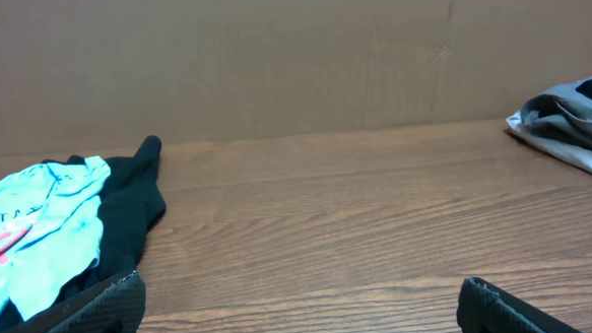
* **nearer to lens (point (453, 313) / point (568, 130)):** point (453, 313)
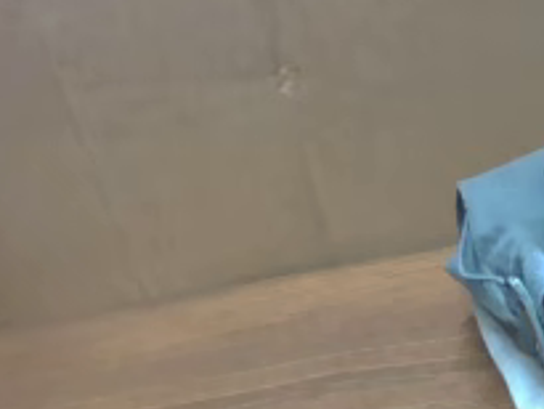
* **nearer to lens (point (333, 365) / point (433, 250)):** point (333, 365)
